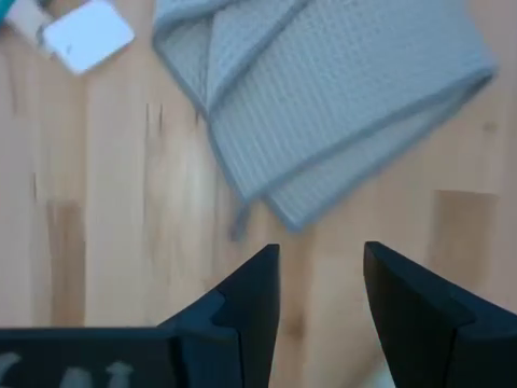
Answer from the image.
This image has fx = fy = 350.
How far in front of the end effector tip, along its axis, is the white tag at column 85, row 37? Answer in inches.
6.6 inches
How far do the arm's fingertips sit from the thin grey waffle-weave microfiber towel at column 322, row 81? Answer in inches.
6.9 inches
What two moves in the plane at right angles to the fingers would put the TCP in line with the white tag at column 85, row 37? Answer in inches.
left: 6.0 inches, then up: 3.1 inches
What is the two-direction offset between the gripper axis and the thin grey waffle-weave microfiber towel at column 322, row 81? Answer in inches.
right: 0.5 inches, then up: 1.9 inches
